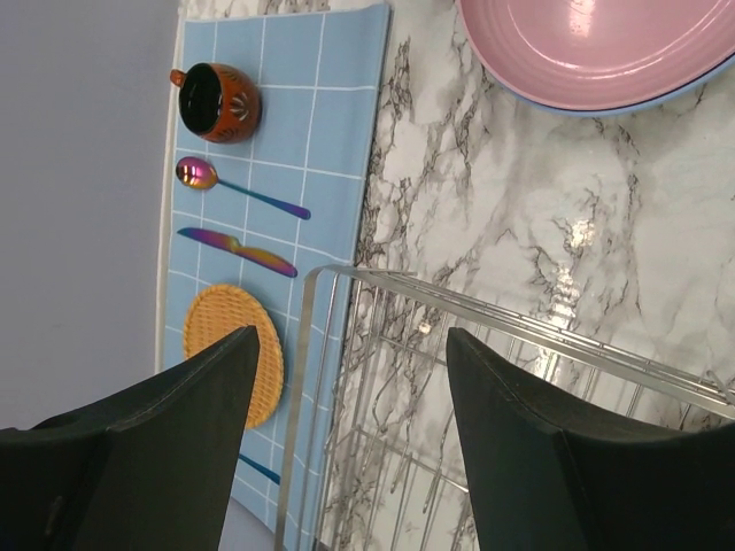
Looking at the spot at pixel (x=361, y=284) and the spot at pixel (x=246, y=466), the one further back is the spot at pixel (x=246, y=466).
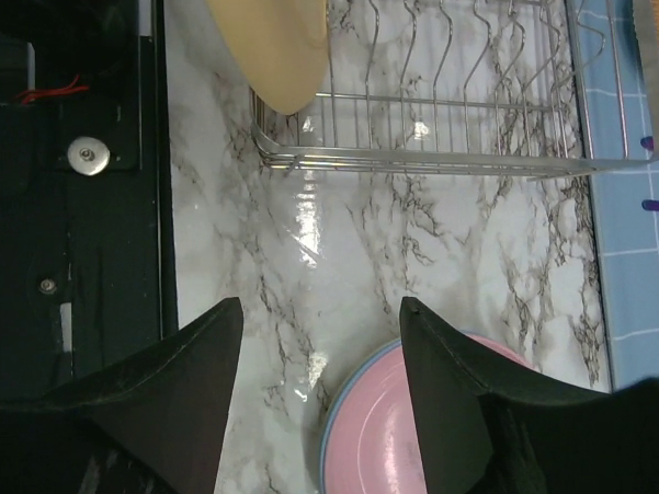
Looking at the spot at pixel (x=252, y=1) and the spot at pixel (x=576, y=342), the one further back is the spot at pixel (x=576, y=342).
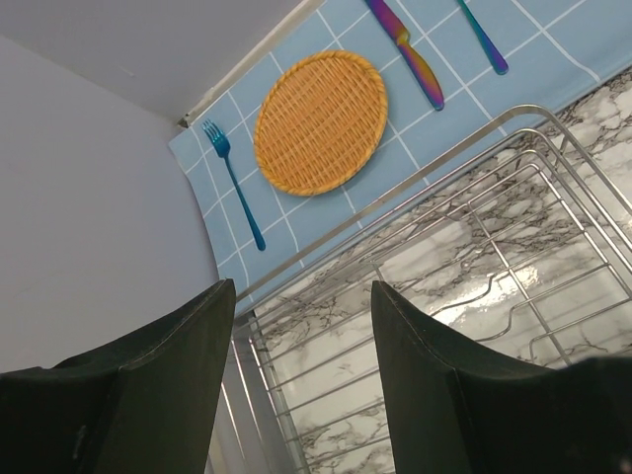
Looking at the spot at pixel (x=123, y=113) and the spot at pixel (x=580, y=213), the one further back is the spot at pixel (x=123, y=113).
